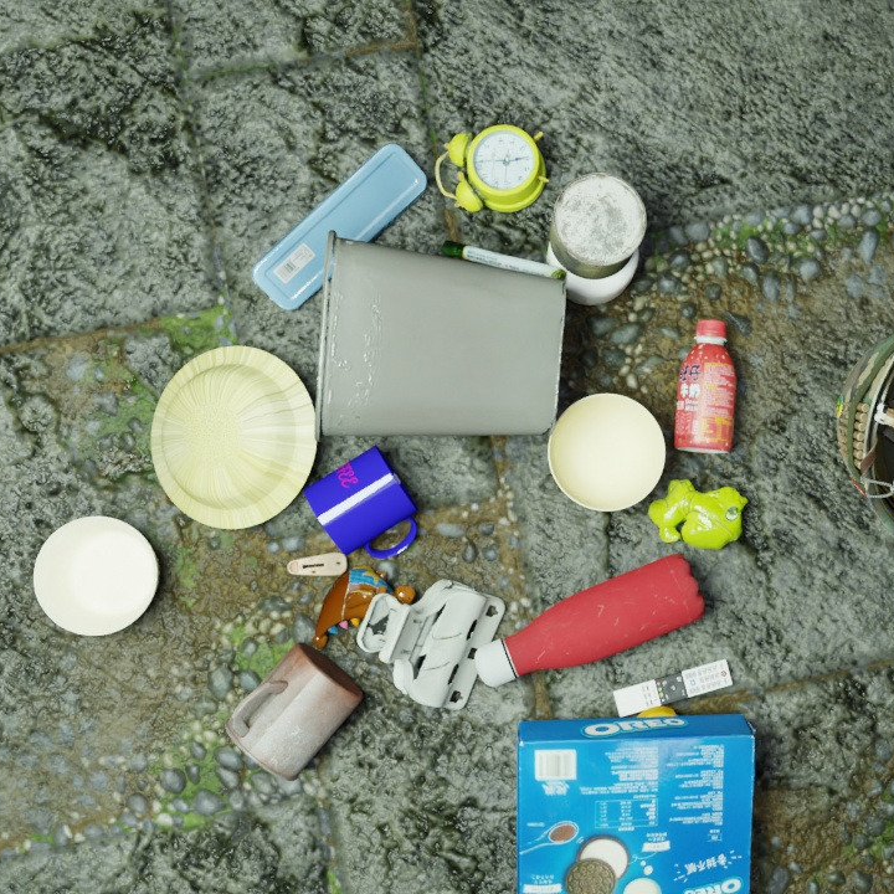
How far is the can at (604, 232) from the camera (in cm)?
111.9
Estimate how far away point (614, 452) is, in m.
1.140
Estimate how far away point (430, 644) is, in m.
1.103
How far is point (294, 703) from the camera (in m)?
1.064
